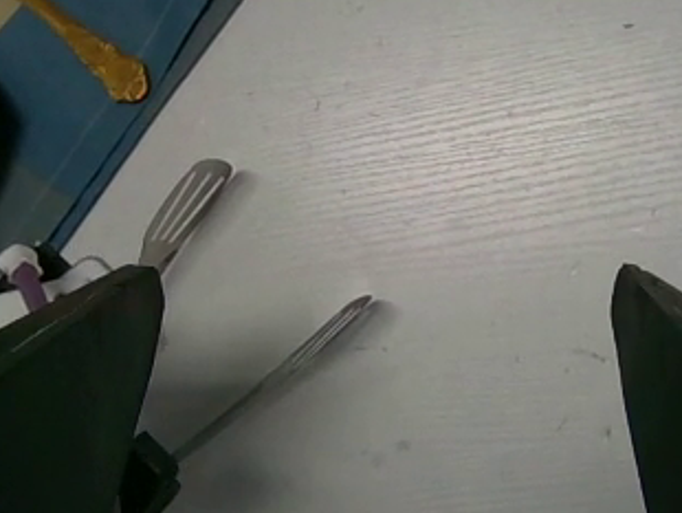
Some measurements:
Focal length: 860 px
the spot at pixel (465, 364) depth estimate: 42.5 cm.
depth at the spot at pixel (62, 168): 50.2 cm.
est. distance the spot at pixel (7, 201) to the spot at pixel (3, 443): 44.8 cm.
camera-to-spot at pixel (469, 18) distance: 43.2 cm.
